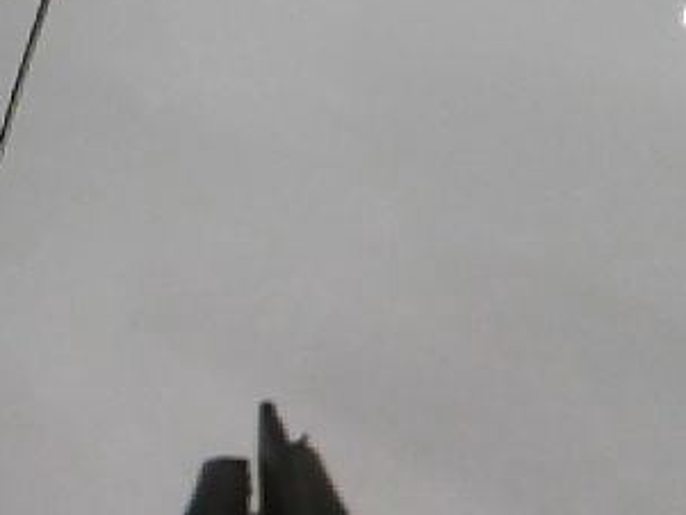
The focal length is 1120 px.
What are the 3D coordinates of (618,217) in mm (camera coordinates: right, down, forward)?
(77, -11, 324)

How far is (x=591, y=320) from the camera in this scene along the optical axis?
330 mm

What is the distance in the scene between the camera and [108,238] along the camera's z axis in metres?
0.383

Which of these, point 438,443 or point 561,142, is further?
point 438,443

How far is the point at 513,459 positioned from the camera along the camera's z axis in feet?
1.124

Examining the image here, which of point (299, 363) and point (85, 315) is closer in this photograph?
point (299, 363)

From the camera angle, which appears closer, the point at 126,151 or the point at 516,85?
the point at 516,85

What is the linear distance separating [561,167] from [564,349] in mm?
53

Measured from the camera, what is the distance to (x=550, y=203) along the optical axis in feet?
1.082

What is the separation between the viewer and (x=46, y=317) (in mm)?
396

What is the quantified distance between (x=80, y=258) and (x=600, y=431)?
18.1 centimetres

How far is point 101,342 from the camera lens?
1.277 feet

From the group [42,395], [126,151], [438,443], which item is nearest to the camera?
[438,443]

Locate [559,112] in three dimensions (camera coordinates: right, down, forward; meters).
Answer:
(0.061, -0.041, 0.326)

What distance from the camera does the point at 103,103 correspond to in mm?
378

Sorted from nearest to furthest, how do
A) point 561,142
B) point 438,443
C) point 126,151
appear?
point 561,142 → point 438,443 → point 126,151

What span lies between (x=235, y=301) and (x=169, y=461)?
0.207 ft

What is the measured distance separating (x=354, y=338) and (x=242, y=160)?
68 mm

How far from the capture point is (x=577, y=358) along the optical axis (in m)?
0.332

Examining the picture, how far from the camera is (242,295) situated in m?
0.368

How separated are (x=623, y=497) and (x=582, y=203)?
85 millimetres

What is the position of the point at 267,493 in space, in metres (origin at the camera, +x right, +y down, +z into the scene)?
(-0.007, 0.022, 0.105)
